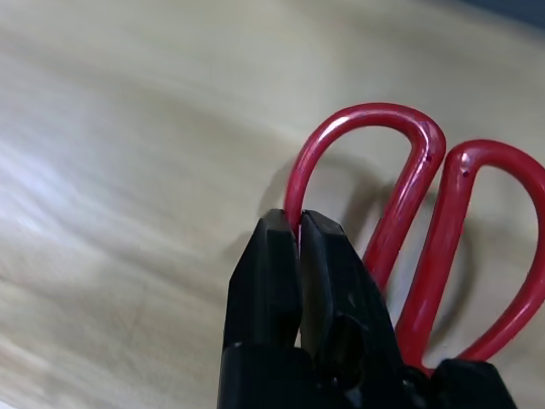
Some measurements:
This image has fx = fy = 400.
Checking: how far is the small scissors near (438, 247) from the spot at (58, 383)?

Approx. 142 mm.

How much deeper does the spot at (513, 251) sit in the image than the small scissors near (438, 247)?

Approx. 48 mm.

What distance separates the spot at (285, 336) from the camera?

Approx. 79 mm.

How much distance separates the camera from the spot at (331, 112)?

Approx. 180 mm.

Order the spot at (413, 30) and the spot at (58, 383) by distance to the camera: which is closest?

The spot at (58, 383).

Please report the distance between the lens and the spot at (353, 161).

Approx. 173 mm.

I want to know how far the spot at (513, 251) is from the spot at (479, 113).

Approx. 63 mm.

